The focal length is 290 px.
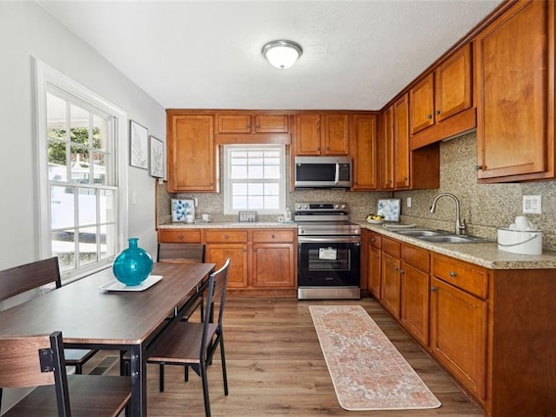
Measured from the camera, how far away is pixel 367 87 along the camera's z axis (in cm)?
306

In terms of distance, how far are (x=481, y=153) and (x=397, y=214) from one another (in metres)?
1.90

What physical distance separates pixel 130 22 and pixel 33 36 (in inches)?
21.8

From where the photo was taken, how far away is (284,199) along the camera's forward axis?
4.16 meters

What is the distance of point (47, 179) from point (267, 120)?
2.57 metres

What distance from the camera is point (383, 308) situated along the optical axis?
3194 mm

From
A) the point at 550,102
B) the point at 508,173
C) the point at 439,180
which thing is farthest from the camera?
the point at 439,180

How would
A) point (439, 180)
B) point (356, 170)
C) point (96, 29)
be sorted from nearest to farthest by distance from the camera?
point (96, 29) → point (439, 180) → point (356, 170)

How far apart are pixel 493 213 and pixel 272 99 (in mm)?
2491

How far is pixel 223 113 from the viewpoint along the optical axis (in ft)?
12.5

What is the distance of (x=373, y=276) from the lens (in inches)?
133

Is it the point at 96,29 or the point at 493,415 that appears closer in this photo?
the point at 493,415

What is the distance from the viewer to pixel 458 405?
5.60 ft

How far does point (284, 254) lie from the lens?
3.57 m

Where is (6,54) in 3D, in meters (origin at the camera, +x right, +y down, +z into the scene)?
(-1.44, -0.82, 1.57)

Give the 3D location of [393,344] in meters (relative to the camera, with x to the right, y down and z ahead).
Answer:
(0.97, 1.14, 2.42)

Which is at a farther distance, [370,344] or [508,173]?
[370,344]

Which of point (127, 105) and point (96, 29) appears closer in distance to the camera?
point (96, 29)

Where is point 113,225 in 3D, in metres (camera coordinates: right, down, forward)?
(-1.50, 0.16, 2.67)

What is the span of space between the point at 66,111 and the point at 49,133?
25cm

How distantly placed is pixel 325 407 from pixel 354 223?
2.25 m

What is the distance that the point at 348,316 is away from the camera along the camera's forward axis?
299cm

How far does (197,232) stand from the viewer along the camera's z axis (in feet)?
11.7
